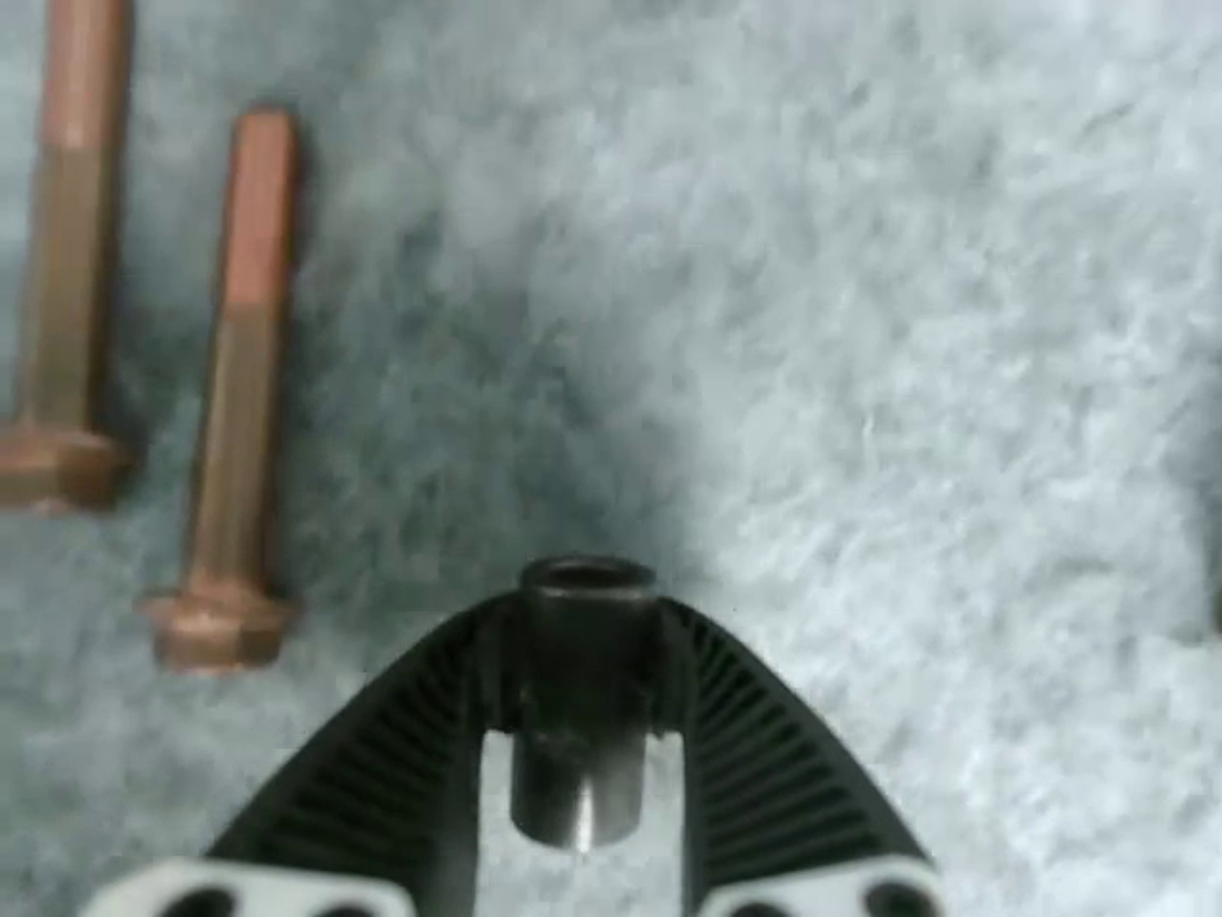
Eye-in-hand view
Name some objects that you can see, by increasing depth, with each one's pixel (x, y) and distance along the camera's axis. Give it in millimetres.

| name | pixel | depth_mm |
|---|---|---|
| copper bolt | [54, 455] | 106 |
| copper bolt | [222, 616] | 107 |

